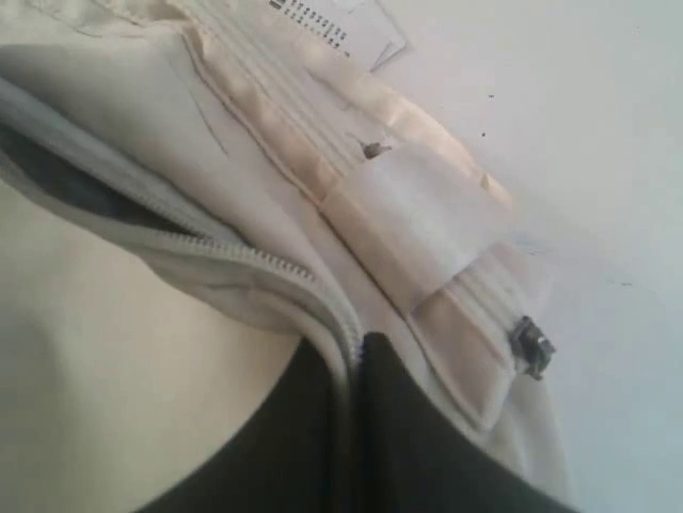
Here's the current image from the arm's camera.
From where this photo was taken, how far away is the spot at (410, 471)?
6.6 cm.
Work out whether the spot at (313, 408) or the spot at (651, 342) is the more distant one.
The spot at (651, 342).
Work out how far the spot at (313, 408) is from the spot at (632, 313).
23.6 cm.
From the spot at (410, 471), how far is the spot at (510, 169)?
23.1 cm.
